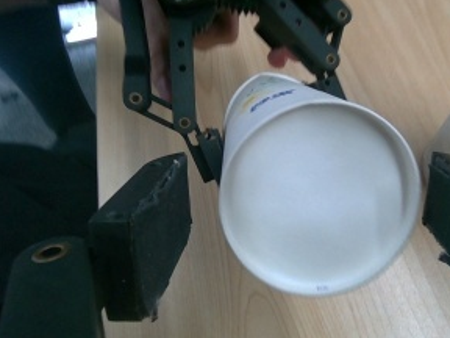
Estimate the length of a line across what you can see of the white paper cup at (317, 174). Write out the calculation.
True span ≈ 6.4 cm
Edge pixels: (273, 285), (346, 102)
Span in the image = √((346 − 273)² + (285 − 102)²) = 197 px
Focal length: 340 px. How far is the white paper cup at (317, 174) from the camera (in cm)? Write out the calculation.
Distance from the camera = focal length × true span / span in the image = 340 × 6.4 / 197 = 11.0 cm
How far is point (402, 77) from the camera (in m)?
0.299
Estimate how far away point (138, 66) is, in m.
0.142
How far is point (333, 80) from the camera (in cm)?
16.7
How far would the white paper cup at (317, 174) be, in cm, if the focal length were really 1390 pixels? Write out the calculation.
Distance from the camera = focal length × true span / span in the image = 1390 × 6.4 / 197 = 45.2 cm
